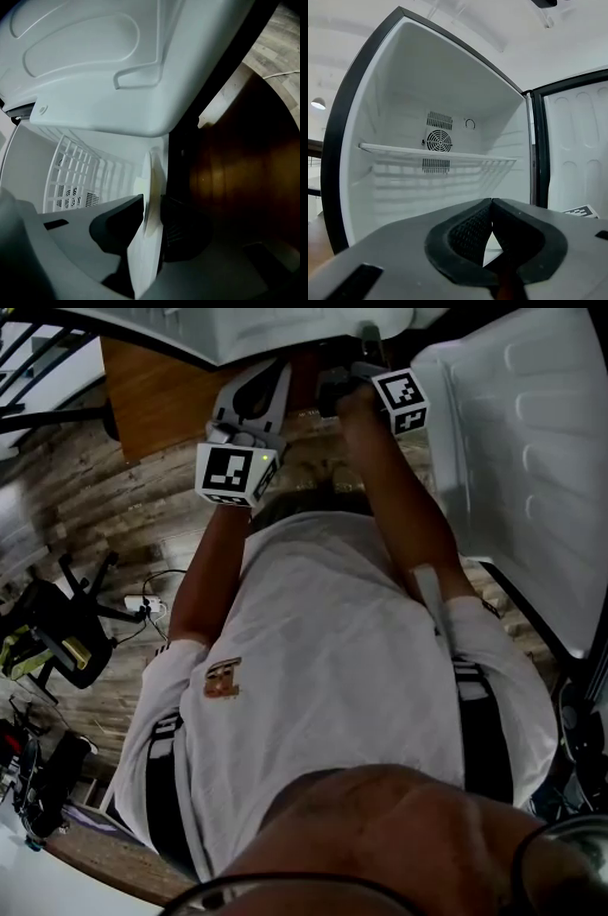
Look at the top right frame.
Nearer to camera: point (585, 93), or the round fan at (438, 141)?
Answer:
The closer one is point (585, 93).
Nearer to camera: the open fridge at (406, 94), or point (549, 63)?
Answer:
The closer one is the open fridge at (406, 94).
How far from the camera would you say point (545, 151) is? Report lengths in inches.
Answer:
Roughly 9.8 in from the viewpoint.
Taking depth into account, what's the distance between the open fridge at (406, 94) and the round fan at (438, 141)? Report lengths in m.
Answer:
Straight line: 0.168 m.
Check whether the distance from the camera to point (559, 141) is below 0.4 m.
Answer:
yes
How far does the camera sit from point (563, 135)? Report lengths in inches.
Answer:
8.4 in.
